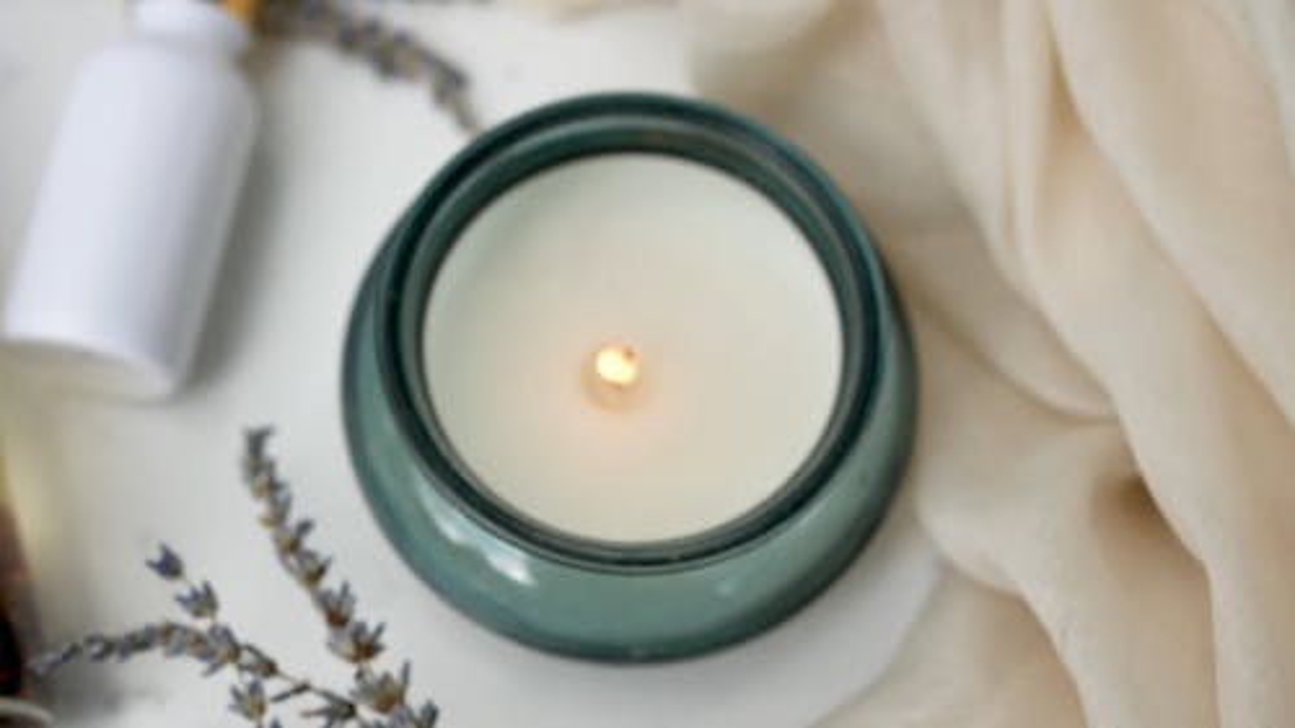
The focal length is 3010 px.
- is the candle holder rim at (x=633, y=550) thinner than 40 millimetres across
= No
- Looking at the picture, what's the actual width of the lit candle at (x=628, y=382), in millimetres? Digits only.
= 100
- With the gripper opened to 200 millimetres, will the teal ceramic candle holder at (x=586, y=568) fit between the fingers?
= Yes
